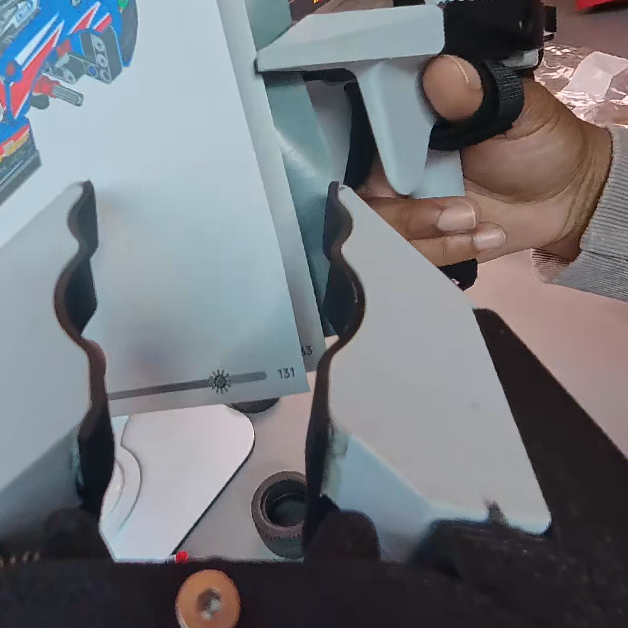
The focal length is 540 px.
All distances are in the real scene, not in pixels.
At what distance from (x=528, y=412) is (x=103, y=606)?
0.059m

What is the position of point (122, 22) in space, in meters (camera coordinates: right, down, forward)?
(-0.054, -0.083, 0.135)

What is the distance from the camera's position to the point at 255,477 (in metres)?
0.380

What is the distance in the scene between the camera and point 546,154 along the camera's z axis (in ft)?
0.773

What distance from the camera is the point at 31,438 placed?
0.219 ft

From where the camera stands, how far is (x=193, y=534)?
35.5 centimetres

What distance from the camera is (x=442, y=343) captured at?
0.091 m

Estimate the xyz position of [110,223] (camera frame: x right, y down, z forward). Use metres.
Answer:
(-0.062, -0.028, 0.153)

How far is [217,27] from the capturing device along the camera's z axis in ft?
0.444

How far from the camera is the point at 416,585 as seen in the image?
5.9 cm

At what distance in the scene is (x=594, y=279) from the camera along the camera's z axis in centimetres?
28.7

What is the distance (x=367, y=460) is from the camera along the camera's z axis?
2.89 inches

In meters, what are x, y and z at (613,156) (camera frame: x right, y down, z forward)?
(0.129, -0.073, 0.261)
